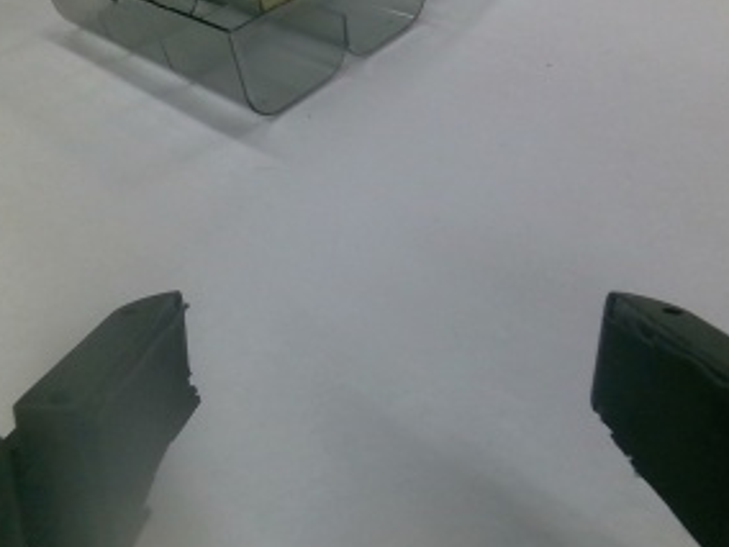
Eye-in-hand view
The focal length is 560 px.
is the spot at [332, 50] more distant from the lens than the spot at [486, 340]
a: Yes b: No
a

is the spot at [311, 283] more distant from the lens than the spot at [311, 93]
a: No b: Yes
a

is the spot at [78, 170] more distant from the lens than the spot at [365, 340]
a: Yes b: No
a

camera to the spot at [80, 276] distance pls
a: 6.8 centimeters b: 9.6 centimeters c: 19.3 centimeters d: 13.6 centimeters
c

